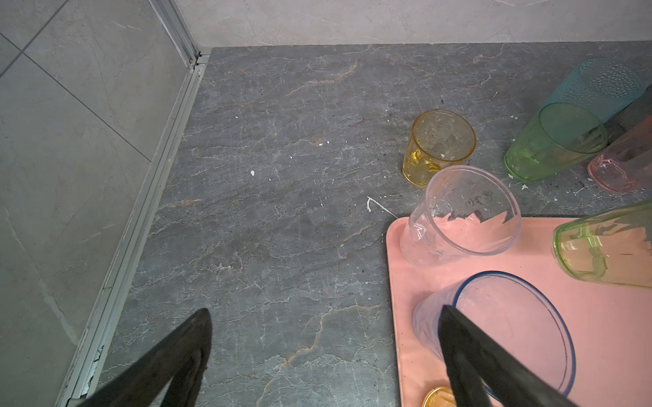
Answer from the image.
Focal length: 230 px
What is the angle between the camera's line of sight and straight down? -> about 24°
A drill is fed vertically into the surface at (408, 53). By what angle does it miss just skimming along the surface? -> about 90°
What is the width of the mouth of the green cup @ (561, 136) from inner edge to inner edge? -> about 7.6 cm
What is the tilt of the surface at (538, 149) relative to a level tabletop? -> about 81°
